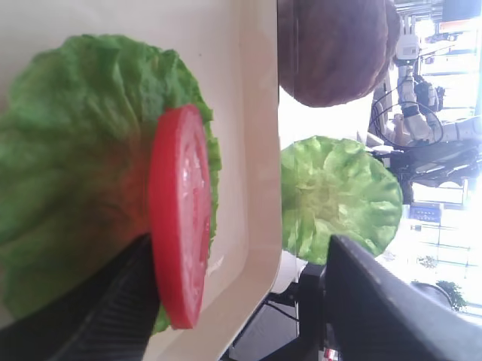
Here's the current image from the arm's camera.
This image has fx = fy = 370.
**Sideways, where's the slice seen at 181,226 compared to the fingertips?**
0.017 m left

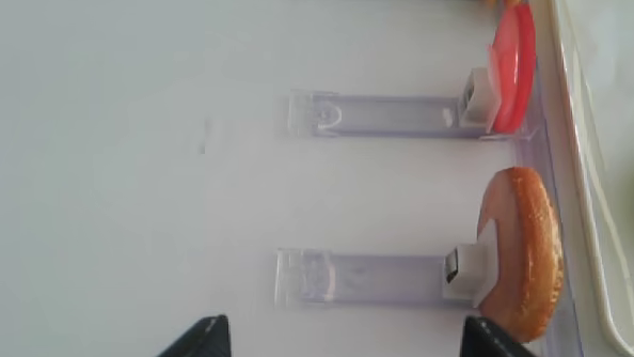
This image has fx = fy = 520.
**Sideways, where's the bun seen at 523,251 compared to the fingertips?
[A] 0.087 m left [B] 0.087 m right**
[B]

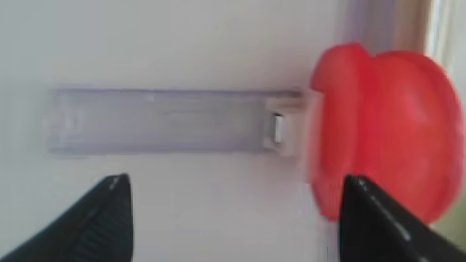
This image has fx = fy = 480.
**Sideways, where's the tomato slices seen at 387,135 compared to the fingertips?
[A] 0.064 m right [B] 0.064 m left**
[A]

